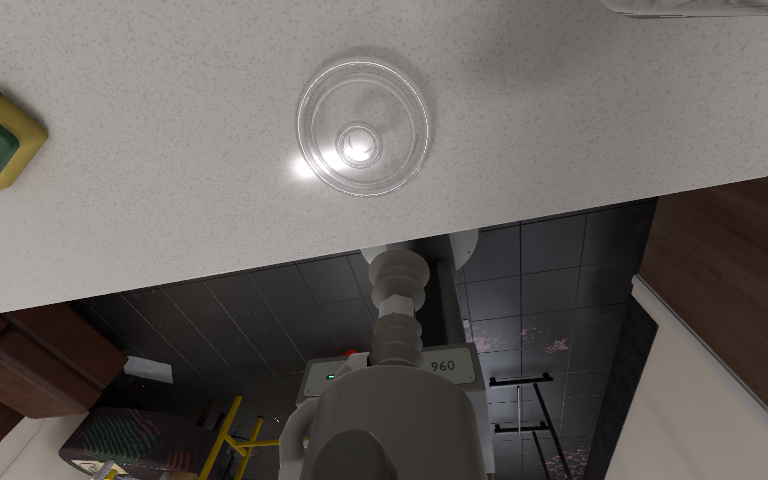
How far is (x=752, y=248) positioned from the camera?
0.880 meters

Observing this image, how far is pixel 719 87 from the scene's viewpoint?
0.710ft

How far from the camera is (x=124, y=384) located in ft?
7.409

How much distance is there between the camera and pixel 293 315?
173.0cm

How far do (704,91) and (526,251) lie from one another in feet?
4.149

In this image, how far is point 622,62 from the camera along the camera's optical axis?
21.1cm

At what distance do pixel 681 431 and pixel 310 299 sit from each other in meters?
1.799

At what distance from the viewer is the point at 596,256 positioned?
1393mm

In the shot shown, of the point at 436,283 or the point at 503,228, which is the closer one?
the point at 436,283

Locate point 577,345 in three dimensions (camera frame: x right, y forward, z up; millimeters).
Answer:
(1110, 1742, -605)

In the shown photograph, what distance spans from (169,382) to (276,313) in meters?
1.228

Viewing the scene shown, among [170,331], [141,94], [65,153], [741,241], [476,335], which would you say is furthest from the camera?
[170,331]

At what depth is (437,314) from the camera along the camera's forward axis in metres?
0.922

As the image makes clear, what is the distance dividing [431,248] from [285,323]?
1.107 metres

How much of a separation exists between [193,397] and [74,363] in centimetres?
86.5

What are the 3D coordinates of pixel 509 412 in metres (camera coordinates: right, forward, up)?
(0.903, 2.185, -1.241)

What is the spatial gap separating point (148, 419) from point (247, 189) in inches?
98.30

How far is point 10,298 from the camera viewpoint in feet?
1.270

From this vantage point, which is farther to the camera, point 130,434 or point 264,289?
point 130,434

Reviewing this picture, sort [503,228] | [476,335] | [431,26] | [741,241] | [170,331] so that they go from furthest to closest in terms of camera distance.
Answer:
[170,331] > [476,335] > [503,228] > [741,241] > [431,26]

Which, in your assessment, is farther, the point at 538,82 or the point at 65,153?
the point at 65,153

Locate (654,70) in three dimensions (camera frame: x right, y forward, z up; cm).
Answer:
(19.0, 21.3, 11.9)

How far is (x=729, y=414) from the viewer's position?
1059 mm
